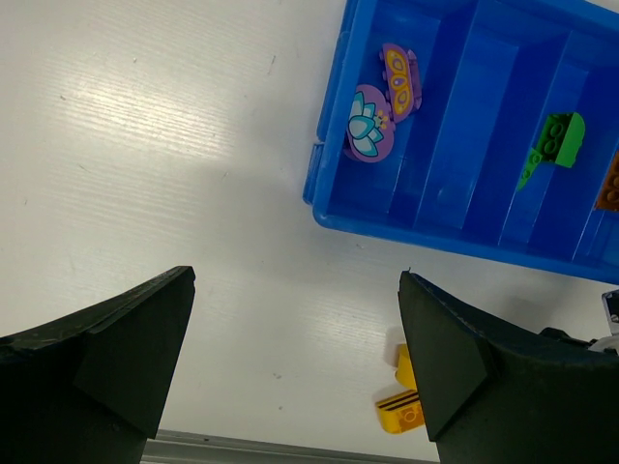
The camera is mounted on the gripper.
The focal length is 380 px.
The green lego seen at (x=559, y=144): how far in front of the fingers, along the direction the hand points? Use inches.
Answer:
8.2
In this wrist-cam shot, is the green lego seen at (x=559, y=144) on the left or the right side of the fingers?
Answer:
right
